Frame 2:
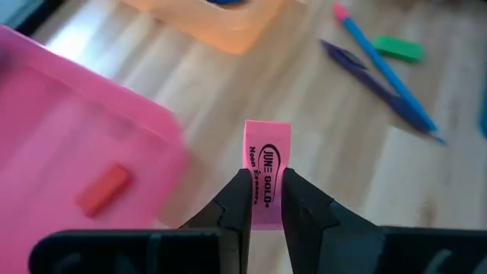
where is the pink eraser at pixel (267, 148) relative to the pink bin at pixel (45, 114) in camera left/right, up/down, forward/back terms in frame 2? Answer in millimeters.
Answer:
Right 215 mm, then down 29 mm, then back 150 mm
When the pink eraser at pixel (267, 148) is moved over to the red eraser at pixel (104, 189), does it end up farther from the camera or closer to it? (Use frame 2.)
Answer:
Farther
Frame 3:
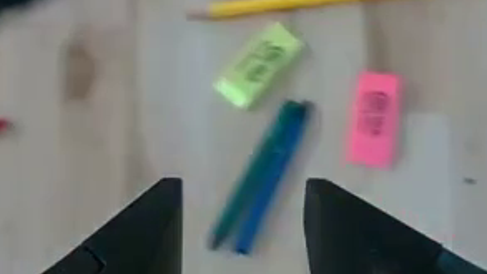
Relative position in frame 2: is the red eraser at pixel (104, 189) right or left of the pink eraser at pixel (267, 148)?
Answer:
Left
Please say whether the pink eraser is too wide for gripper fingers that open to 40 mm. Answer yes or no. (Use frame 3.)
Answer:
No
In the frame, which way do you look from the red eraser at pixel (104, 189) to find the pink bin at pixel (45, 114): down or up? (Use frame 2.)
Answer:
Up
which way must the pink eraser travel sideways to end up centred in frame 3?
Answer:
Left
